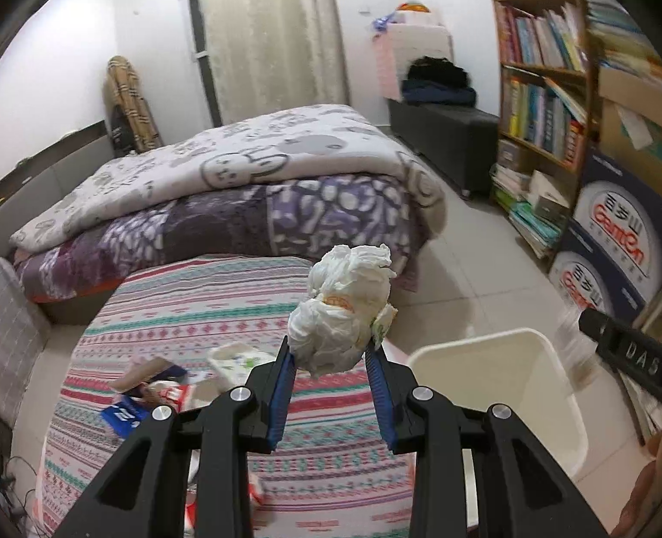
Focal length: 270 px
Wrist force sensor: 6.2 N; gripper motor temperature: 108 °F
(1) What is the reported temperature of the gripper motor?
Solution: 108 °F
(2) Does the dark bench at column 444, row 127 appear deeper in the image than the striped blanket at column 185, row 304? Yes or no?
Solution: yes
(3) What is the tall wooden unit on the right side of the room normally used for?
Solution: Storing and displaying books
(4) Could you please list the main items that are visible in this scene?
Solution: The scene contains a bed, a striped cloth, a crumpled white wad, a pale open container, a bookshelf, cardboard boxes, a dark bench and a curtain.
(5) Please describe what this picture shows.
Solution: A black two-fingered gripper holds a crumpled white wad above a striped cloth and beside a pale open container in a bedroom.
